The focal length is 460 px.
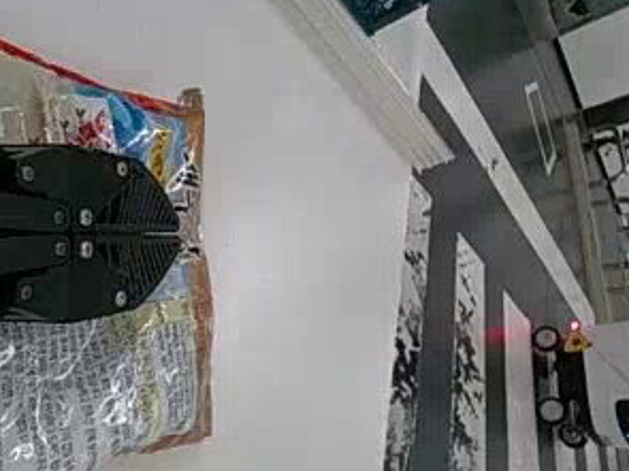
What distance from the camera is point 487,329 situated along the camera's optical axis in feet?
8.92

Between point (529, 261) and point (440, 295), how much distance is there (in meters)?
1.94

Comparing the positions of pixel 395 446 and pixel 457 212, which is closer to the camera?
pixel 395 446

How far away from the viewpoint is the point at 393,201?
0.48 m

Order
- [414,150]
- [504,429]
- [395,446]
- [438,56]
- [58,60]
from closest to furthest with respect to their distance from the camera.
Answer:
[58,60] < [414,150] < [395,446] < [504,429] < [438,56]

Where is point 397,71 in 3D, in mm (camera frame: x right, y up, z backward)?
(102, 201, -560)

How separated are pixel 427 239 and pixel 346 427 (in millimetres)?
2065

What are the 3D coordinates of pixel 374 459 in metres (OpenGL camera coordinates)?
(0.046, -0.174, -0.358)

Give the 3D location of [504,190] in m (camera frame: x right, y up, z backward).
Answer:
(1.526, 0.361, -3.682)

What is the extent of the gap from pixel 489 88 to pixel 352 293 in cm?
416.3

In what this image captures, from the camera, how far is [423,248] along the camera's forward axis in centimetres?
226.2

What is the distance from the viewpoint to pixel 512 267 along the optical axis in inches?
133.60

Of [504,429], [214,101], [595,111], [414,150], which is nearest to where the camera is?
[214,101]

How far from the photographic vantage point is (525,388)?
3012 millimetres

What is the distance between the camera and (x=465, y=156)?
10.123 ft

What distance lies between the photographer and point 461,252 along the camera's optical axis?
265.9cm

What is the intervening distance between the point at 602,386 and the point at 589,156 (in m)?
6.30

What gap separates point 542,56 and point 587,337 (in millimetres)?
5363

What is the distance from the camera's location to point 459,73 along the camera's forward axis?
11.226 feet

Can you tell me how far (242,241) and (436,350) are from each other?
199.8 cm

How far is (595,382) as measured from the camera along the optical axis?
2975 mm

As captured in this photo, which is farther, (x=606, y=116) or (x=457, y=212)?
(x=606, y=116)

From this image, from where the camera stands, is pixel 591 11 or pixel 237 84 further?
pixel 591 11
